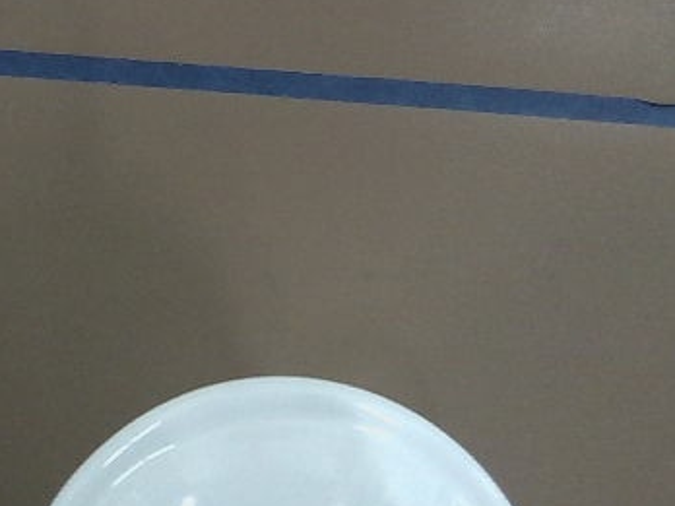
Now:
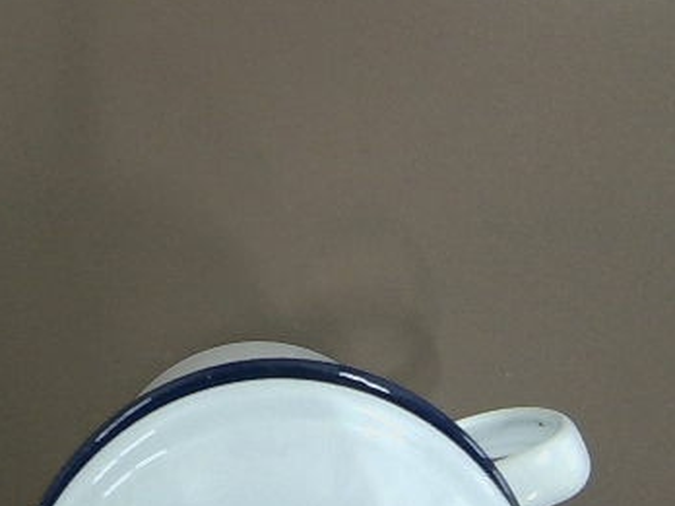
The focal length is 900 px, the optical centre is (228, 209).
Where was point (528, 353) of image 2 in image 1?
[519, 476]
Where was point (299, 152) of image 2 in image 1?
[305, 274]
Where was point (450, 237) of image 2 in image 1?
[446, 361]
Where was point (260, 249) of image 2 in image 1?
[266, 366]
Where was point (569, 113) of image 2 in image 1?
[559, 246]
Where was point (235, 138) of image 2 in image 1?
[245, 260]
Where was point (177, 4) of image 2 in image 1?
[195, 134]
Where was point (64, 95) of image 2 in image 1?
[88, 214]
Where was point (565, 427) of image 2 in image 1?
out of view
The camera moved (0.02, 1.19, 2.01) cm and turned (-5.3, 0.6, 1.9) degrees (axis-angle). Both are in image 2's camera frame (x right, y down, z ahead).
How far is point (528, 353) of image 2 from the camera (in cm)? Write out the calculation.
Match in image 1: (519, 476)
Lens distortion: small
Without the rotation = (519, 476) rotated by (5.3, -0.6, -1.9) degrees = (509, 378)
Disparity in y = 378 - 353 = 25 px
Pixels from centre = 378 - 209 = 169 px
Depth = (focal length × move down - pixels from centre × move ahead) / disparity = (900 × 1.19 - 169 × 2.01) / 25 = (1071 - 339.69) / 25 = 731.31 / 25 = 29.3 cm
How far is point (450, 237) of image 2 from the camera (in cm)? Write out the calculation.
Match in image 1: (446, 361)
Lens distortion: small
Without the rotation = (446, 361) rotated by (5.3, -0.6, -1.9) degrees = (437, 269)
Disparity in y = 269 - 237 = 32 px
Pixels from centre = 269 - 209 = 60 px
Depth = (focal length × move down - pixels from centre × move ahead) / disparity = (900 × 1.19 - 60 × 2.01) / 32 = (1071 - 120.6) / 32 = 950.4 / 32 = 29.7 cm
